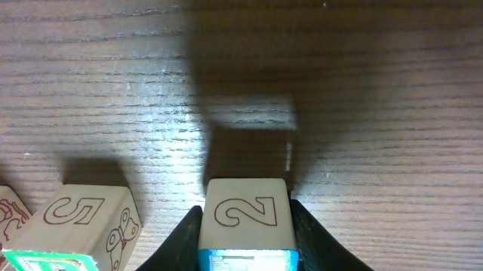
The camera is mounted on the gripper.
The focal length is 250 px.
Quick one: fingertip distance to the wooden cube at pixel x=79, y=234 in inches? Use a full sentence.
The wooden cube at pixel x=79, y=234 lies roughly 2.2 inches from the fingertips.
